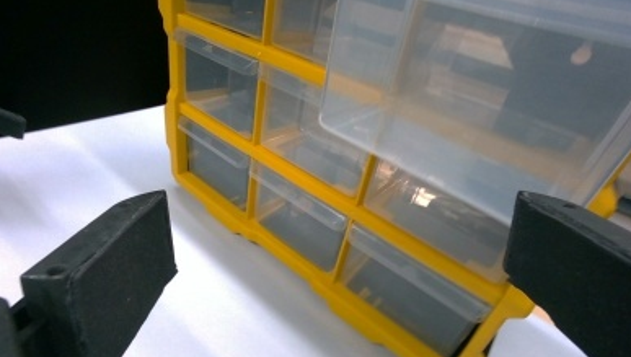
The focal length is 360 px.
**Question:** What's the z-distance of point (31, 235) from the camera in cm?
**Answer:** 35.5

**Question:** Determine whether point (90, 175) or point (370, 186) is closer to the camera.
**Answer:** point (370, 186)

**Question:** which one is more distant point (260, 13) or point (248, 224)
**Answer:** point (248, 224)

